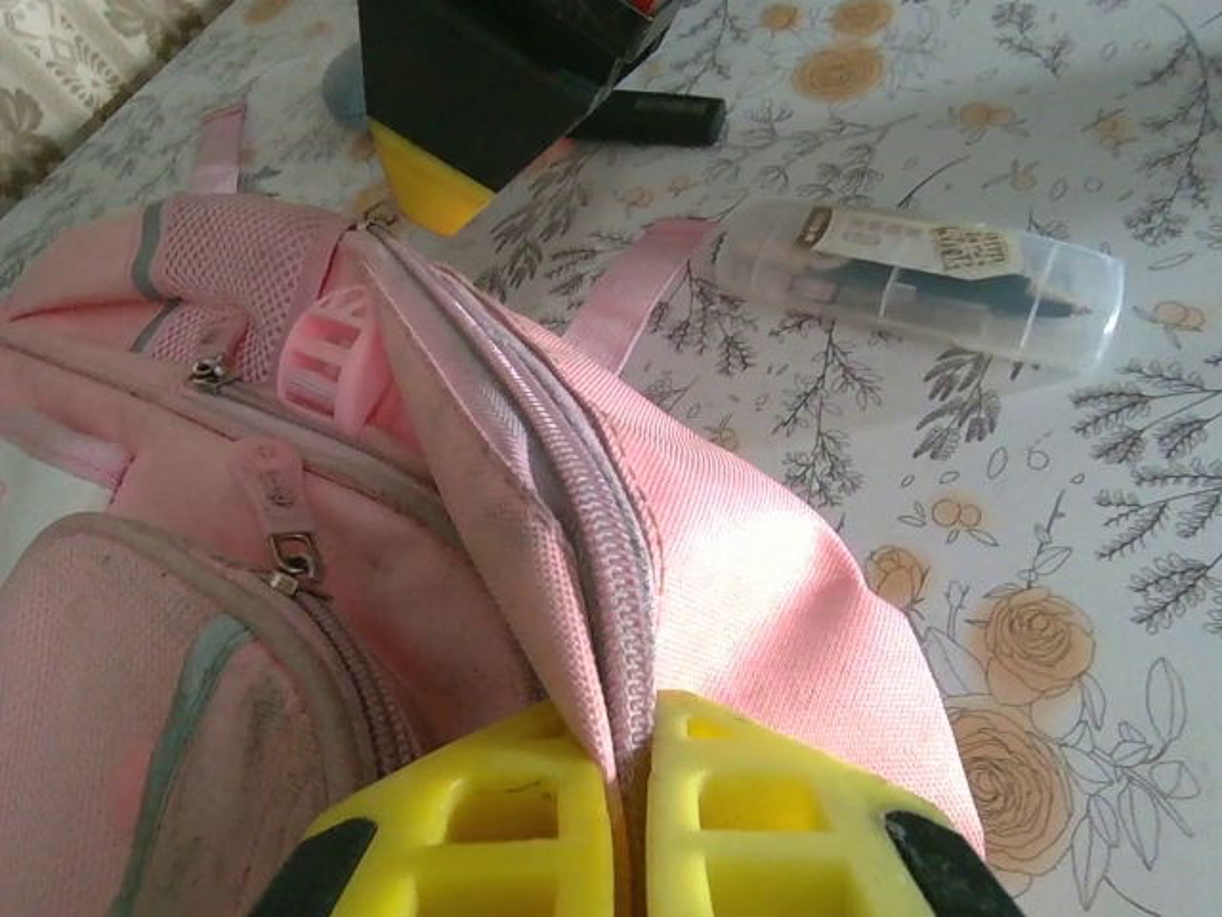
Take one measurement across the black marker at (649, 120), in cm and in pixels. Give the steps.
True size: about 2.3 cm
Edge pixels: (648, 143), (651, 91)
Size in the image = sqrt((651 - 648)^2 + (143 - 91)^2) = 52 px
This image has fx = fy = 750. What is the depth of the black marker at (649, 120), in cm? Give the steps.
Depth = focal length * true size / size in the image = 750 * 2.3 / 52 = 33.2 cm
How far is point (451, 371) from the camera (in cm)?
11.2
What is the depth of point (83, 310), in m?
0.253
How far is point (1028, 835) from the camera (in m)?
0.178
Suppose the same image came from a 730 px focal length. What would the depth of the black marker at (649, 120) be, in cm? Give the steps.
Depth = focal length * true size / size in the image = 730 * 2.3 / 52 = 32.3 cm
